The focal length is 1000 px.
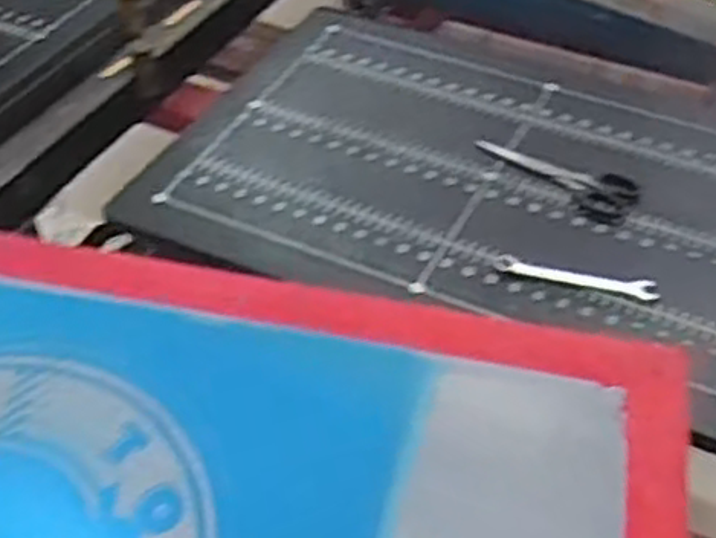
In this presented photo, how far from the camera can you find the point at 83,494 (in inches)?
23.58

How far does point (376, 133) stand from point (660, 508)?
494 mm

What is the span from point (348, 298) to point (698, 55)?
58.3 centimetres

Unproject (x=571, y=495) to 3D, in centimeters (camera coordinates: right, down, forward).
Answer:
(13.5, 14.3, 63.2)

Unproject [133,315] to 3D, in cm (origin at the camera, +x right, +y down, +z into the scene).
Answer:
(-15.2, 3.2, 68.4)

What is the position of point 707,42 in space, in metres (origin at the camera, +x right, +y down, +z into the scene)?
(0.373, -0.242, 1.063)

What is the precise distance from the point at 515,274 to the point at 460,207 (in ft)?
0.322

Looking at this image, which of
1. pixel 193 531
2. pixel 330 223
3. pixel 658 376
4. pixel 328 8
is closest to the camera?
pixel 193 531

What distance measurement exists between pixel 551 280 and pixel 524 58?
0.356m

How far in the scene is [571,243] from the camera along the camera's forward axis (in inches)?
33.89

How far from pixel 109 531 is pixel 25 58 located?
64.6 cm

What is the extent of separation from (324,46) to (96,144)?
29.4 cm

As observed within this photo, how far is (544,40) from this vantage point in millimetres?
1173

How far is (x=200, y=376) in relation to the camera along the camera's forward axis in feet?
2.115

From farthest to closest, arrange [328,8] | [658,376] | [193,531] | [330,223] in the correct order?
1. [328,8]
2. [330,223]
3. [658,376]
4. [193,531]

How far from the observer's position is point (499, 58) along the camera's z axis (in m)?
1.084

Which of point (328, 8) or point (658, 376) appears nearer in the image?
point (658, 376)

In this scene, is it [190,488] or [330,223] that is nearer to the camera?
[190,488]

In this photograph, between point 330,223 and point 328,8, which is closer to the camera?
point 330,223

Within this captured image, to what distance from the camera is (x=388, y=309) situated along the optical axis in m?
0.694

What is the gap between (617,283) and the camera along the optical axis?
2.662ft

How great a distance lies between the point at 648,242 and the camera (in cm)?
86.0

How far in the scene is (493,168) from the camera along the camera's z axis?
0.925 metres
